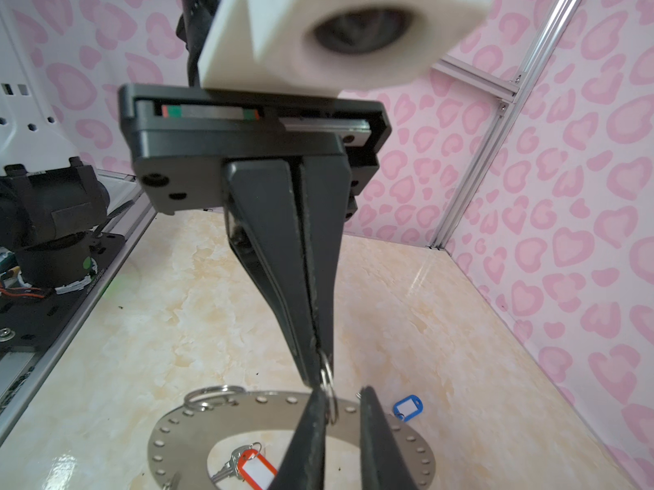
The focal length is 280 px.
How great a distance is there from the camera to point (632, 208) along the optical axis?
0.415 m

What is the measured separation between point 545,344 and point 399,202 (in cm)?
44.4

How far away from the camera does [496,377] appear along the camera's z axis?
437 mm

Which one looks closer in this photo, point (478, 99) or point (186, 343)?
point (186, 343)

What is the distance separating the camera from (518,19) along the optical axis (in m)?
0.567

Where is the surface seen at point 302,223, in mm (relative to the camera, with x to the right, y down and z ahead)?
(-9, -7, 105)

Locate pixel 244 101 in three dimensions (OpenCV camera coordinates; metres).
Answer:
(-0.029, -0.048, 0.101)

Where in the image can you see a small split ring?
[325, 382]

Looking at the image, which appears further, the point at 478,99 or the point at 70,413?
the point at 478,99

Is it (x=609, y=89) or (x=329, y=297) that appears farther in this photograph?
(x=609, y=89)

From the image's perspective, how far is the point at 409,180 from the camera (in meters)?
0.730

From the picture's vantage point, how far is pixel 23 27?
1.603 feet

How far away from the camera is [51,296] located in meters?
0.345

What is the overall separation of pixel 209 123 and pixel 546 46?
797mm

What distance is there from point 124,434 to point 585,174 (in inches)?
30.02

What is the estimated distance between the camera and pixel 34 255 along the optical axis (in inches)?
12.52

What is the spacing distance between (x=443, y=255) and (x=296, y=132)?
0.718 m

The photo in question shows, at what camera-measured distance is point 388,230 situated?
804 mm
